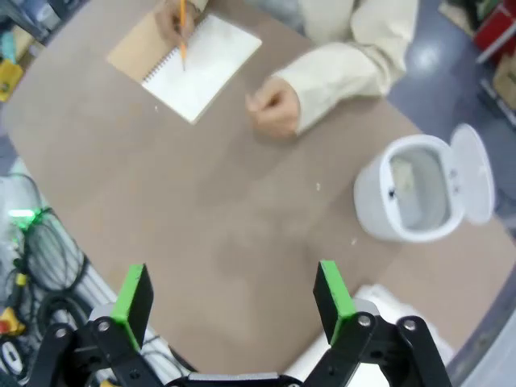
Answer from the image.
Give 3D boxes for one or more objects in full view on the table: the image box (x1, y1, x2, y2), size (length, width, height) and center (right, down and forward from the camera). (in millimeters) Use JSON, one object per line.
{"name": "white trash bin", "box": [354, 124, 495, 243], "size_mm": [137, 128, 229], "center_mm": [213, -6, 359]}

